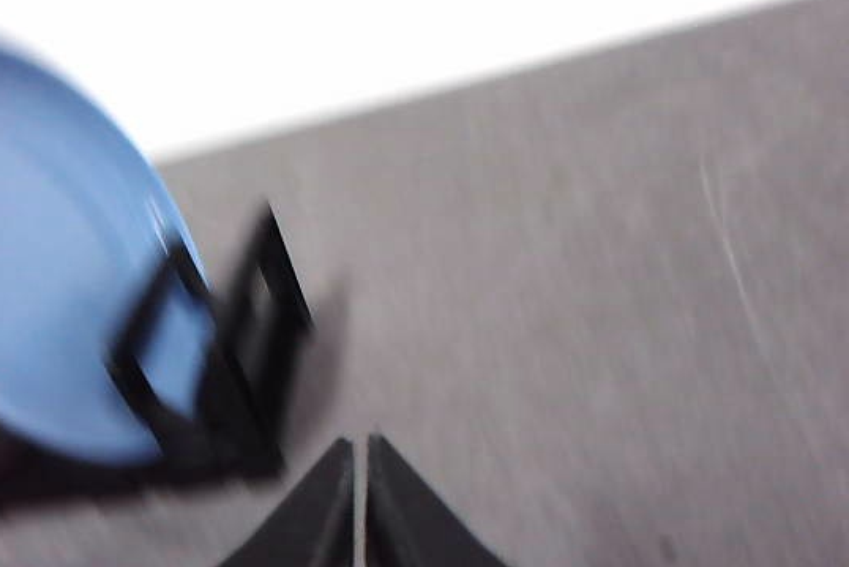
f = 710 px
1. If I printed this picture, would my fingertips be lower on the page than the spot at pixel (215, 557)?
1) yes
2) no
2) no
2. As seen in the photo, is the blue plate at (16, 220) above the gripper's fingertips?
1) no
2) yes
2) yes
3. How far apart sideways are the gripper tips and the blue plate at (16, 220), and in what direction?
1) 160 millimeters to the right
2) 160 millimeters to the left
2) 160 millimeters to the left
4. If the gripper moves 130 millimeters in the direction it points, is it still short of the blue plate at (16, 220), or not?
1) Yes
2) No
1) Yes
